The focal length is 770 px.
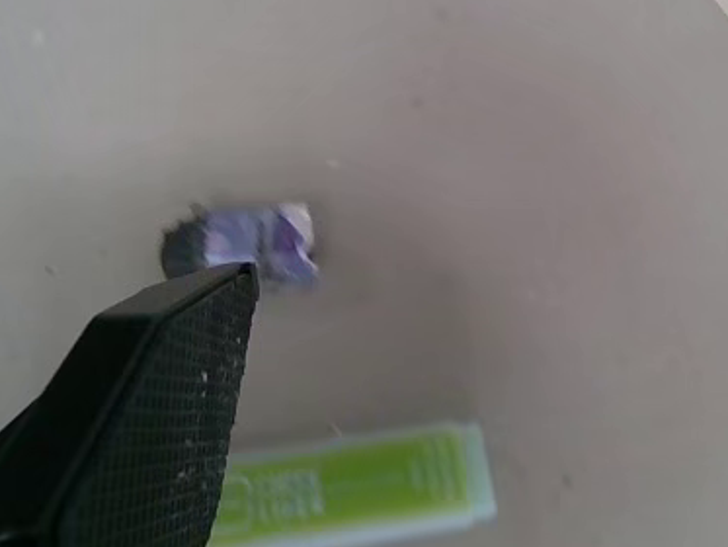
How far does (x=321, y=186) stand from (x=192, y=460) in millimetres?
156

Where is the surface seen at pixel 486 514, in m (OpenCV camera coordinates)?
(0.029, 0.057, 0.185)

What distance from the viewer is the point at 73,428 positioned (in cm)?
6.5

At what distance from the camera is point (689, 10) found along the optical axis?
0.912 feet

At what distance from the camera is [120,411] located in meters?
0.07

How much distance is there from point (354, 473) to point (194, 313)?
111 mm

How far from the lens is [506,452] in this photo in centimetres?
20.2

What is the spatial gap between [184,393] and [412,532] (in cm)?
11.7

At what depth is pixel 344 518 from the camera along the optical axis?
0.588 ft

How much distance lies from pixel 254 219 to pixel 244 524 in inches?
2.99

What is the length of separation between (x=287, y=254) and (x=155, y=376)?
135 millimetres

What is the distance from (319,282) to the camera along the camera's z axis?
22.0cm

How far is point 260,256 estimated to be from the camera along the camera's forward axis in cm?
20.6

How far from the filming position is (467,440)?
19.7 centimetres

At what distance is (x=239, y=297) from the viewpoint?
96mm

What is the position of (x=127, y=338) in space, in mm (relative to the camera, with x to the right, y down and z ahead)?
(-21, 6, 74)

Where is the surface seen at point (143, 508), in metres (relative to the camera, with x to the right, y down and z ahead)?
(-0.019, 0.020, 0.071)
